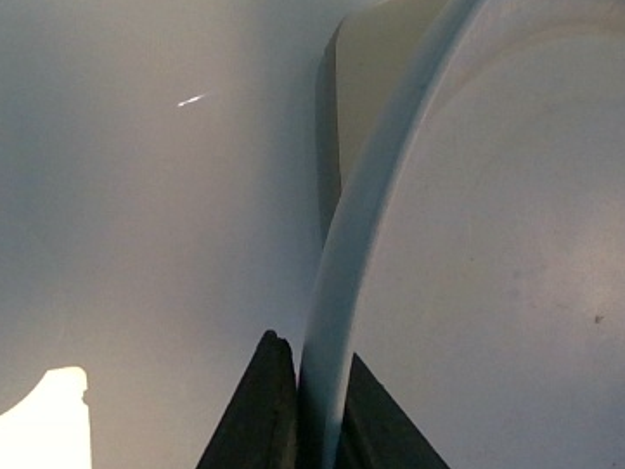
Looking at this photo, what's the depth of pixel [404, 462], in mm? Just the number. 76
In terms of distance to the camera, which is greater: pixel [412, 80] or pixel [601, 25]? pixel [601, 25]
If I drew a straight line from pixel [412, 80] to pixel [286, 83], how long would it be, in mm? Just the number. 375
